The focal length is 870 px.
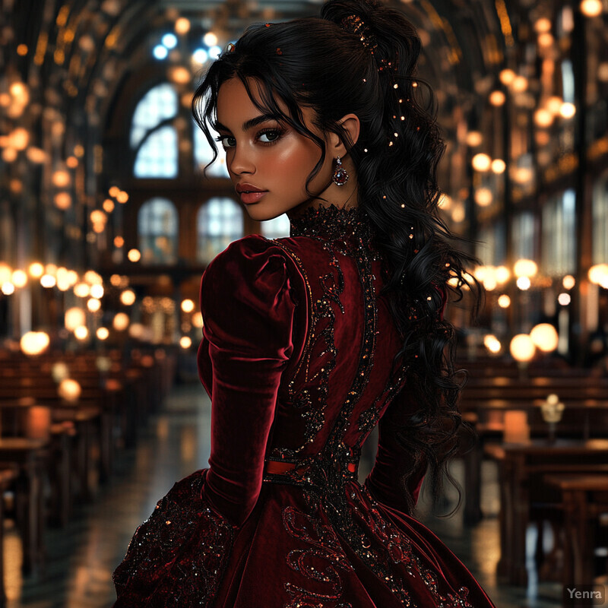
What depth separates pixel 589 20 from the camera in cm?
1510

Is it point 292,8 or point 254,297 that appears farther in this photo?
point 292,8

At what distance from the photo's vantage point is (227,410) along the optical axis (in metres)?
1.13

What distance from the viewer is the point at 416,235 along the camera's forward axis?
1371mm

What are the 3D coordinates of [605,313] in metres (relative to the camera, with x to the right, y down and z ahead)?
(4.77, 0.15, 13.79)

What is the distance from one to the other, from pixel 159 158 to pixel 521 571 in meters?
30.7

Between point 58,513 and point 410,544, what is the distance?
6.14 m

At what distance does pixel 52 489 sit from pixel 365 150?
20.6 ft

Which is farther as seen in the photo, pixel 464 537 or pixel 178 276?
pixel 178 276

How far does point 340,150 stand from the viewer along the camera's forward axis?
130 cm

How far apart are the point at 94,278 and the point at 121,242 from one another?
9.74 metres

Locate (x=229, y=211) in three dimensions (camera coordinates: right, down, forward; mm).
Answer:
(-2957, -3647, 34406)

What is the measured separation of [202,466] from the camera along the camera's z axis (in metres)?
8.99

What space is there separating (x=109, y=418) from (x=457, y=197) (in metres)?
19.0

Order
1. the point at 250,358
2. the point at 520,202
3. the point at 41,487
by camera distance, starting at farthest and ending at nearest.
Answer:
the point at 520,202 > the point at 41,487 > the point at 250,358

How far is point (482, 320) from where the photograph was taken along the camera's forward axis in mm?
2473

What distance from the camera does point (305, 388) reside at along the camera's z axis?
1.24 meters

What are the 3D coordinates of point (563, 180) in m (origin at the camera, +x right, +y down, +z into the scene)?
(4.86, -2.31, 16.33)

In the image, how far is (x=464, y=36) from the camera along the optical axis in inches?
961

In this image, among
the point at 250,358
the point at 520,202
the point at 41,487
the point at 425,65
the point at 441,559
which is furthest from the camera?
the point at 425,65

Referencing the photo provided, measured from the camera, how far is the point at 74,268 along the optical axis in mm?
27094

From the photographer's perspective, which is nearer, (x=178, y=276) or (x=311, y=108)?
(x=311, y=108)

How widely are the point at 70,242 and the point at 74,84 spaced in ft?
16.4
